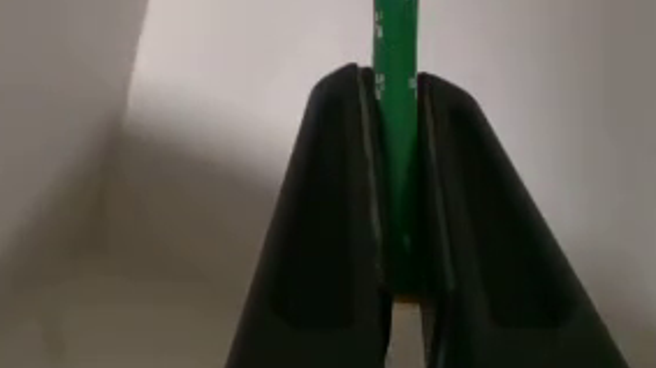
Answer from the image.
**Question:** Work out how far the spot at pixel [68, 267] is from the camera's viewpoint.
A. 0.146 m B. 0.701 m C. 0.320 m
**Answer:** C

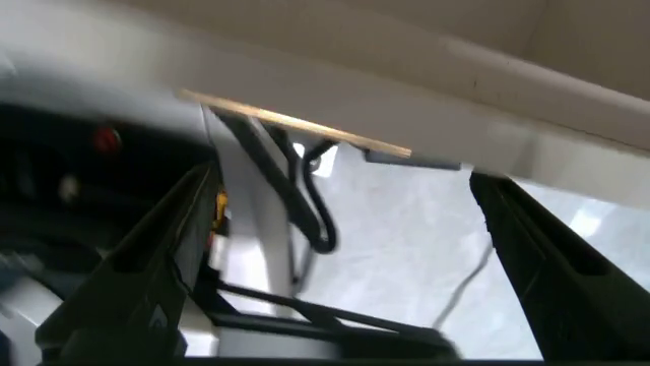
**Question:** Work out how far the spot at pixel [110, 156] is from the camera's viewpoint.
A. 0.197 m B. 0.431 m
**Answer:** B

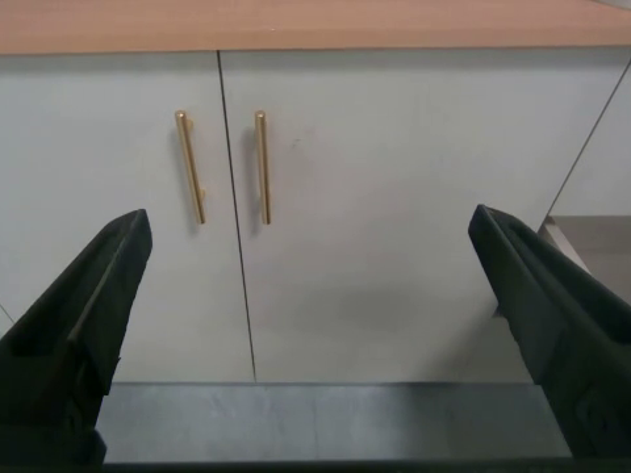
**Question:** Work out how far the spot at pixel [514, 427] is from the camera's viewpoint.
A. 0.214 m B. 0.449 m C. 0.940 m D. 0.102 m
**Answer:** C

